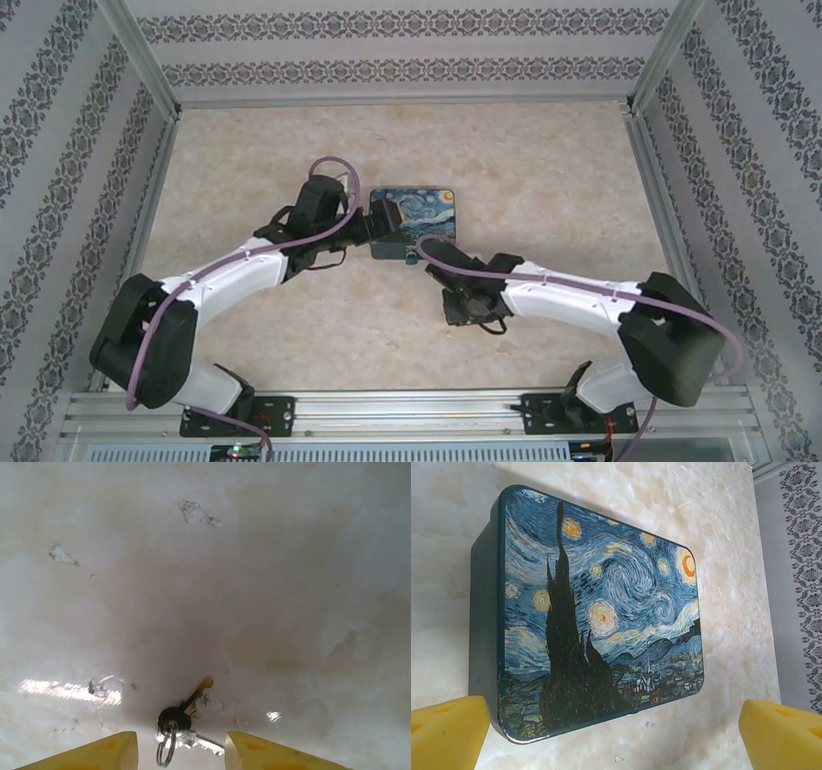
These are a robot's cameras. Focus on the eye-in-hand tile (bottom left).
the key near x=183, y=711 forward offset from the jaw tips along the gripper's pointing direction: 0.021 m
